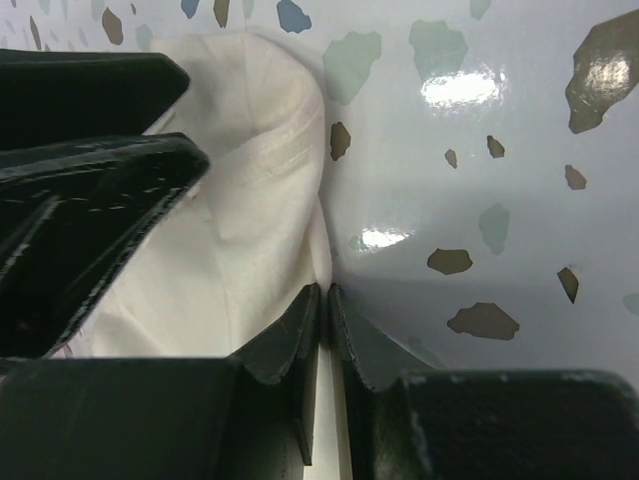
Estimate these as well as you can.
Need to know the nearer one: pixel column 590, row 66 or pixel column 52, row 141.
pixel column 590, row 66
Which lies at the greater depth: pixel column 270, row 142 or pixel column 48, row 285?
pixel column 270, row 142
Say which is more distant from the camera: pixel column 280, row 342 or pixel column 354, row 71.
pixel column 354, row 71
